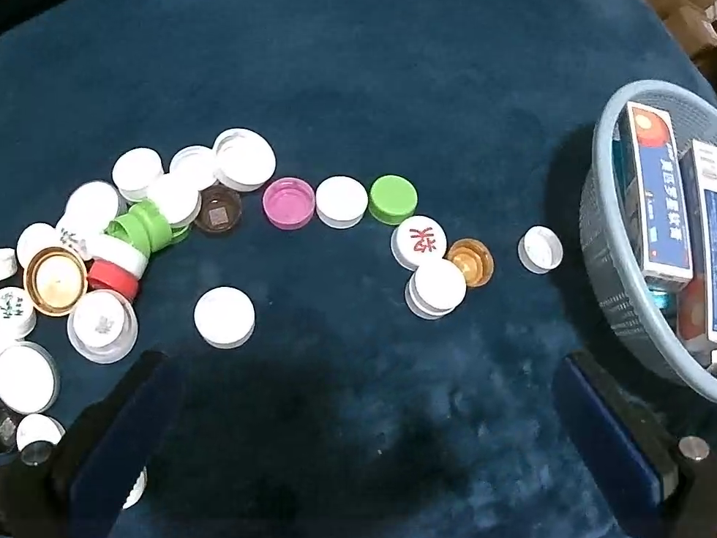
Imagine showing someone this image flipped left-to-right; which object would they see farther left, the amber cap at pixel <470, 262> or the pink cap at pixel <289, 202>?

The amber cap.

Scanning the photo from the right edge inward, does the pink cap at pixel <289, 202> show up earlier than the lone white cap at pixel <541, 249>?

No.

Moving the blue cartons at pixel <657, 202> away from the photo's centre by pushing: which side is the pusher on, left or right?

Left.

